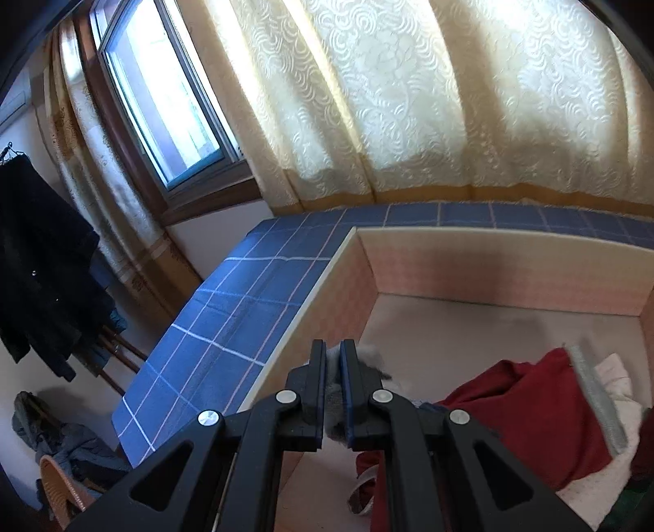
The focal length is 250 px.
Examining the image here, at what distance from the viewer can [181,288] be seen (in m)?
1.120

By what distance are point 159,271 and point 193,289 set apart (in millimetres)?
214

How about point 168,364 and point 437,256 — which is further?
point 168,364

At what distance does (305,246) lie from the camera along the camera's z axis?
0.427m

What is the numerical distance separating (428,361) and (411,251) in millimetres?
102

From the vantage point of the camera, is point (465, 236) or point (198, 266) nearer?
point (465, 236)

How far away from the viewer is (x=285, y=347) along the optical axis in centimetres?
16.6

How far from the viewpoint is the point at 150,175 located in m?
0.860

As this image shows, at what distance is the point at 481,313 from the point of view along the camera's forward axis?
219 millimetres

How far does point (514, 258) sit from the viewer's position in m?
0.176

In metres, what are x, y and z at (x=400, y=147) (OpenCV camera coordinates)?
(0.110, -0.211, 0.343)

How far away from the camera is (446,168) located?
0.337 meters

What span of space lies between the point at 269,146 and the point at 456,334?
0.454 meters

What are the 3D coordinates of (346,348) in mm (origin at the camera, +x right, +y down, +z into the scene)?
(7, 30, 110)

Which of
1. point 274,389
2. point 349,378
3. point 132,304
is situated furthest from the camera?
point 132,304

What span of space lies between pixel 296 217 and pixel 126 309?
1166 millimetres

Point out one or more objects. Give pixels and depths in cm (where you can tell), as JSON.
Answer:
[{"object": "box", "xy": [491, 246], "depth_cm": 18.2}, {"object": "grey garment", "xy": [370, 360]}]

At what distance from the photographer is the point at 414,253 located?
0.748ft
